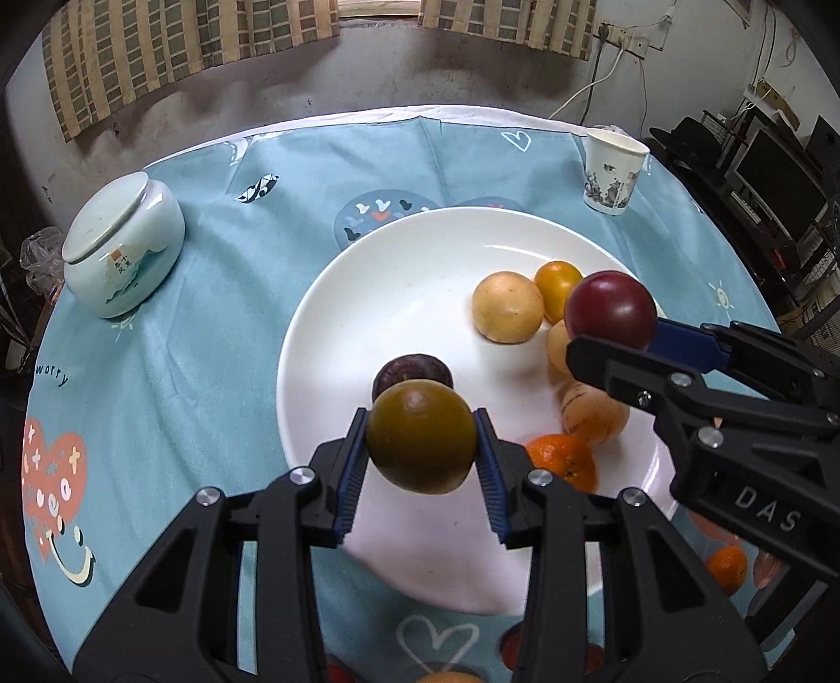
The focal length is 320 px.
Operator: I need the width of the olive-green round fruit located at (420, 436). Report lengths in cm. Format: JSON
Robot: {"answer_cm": 3.6}
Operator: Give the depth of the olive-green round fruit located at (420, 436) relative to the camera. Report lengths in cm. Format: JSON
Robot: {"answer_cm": 9.5}
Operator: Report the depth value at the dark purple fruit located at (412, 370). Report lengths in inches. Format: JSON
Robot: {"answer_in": 6.3}
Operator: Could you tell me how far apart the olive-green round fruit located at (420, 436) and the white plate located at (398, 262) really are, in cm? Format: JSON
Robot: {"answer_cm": 14.1}
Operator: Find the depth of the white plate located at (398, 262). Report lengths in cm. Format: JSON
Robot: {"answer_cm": 21.1}
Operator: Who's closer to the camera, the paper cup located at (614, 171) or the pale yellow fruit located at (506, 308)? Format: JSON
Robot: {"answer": "pale yellow fruit"}
